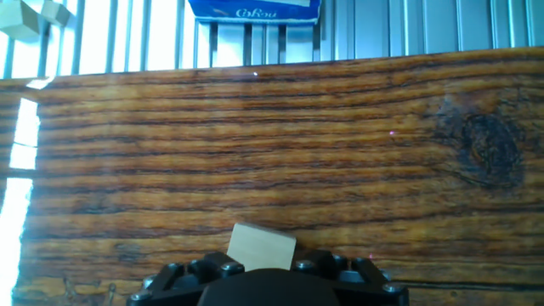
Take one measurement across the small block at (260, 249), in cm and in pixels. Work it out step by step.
Physical size ≈ 6.0 cm
Endpoints: (230, 242), (291, 258)
Apparent size = sqrt((291 - 230)^2 + (258 - 242)^2) = 63 px
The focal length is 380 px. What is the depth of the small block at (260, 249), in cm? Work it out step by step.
Distance from the camera = focal length * physical size / apparent size = 380 * 6.0 / 63 = 36.2 cm
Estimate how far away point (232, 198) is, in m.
0.423
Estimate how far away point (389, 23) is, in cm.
44.6
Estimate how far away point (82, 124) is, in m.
0.438
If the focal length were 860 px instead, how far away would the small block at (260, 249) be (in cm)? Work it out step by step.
Distance from the camera = focal length * physical size / apparent size = 860 * 6.0 / 63 = 81.9 cm
